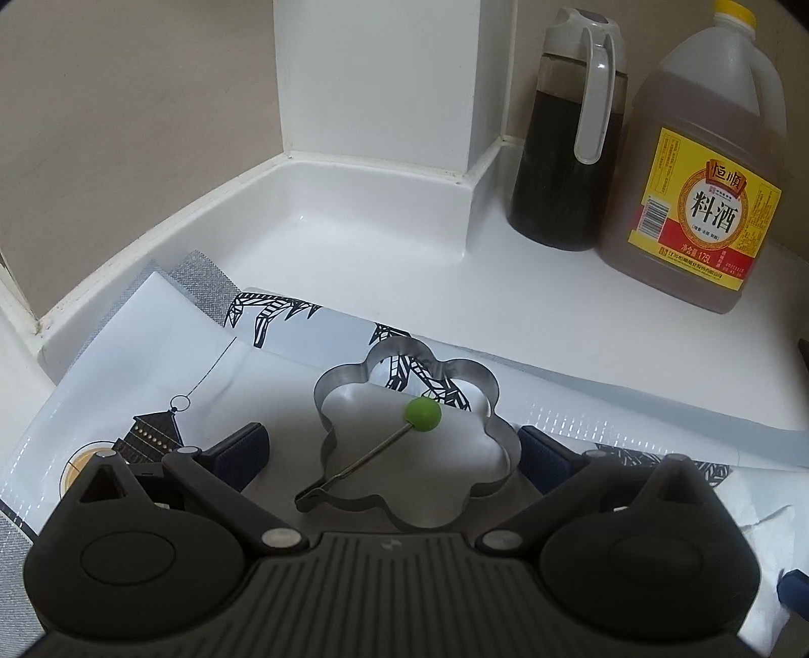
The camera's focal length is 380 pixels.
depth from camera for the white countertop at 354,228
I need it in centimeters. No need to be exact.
around 28 centimeters
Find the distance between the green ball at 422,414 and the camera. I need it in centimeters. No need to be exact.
around 15 centimeters
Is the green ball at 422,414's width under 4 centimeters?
yes
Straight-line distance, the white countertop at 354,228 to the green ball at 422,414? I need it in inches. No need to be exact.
around 7 inches
